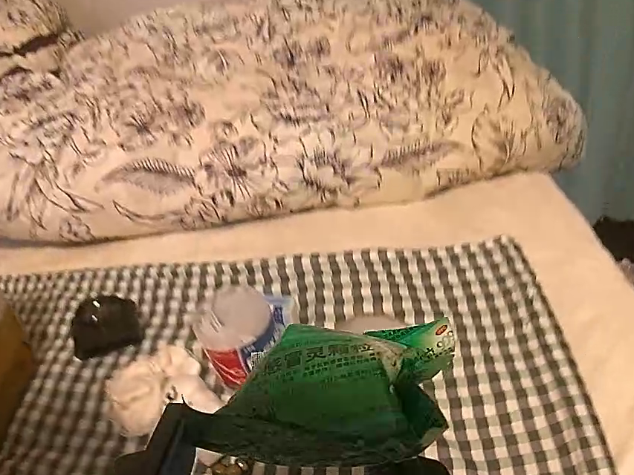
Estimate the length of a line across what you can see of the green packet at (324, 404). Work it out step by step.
Physical span: about 3.3 cm
Endpoints: (322, 328), (327, 466)
Span in pixels = sqrt((327 - 322)^2 + (466 - 328)^2) = 138 px
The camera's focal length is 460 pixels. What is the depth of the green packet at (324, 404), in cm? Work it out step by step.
Depth = focal length * physical span / span in pixels = 460 * 3.3 / 138 = 11.0 cm
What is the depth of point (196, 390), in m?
0.344
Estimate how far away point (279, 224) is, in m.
0.587
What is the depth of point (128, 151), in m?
0.555
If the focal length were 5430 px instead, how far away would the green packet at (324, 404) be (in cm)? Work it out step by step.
Depth = focal length * physical span / span in pixels = 5430 * 3.3 / 138 = 129.8 cm
